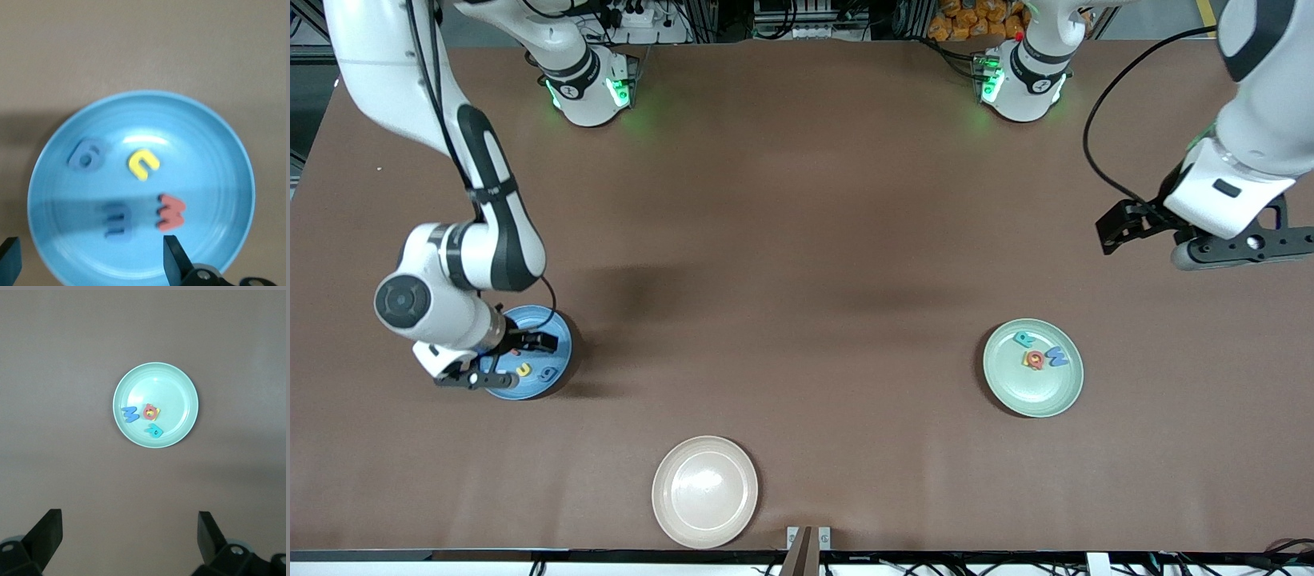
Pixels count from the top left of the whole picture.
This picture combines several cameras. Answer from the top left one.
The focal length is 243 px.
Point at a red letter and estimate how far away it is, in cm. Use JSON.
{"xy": [171, 212], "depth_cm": 22.4}
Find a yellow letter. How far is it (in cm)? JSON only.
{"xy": [135, 160], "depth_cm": 21.3}
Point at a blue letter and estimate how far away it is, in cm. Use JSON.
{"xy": [87, 155], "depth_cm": 21.5}
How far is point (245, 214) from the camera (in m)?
0.21
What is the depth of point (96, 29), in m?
0.20
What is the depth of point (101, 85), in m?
0.21
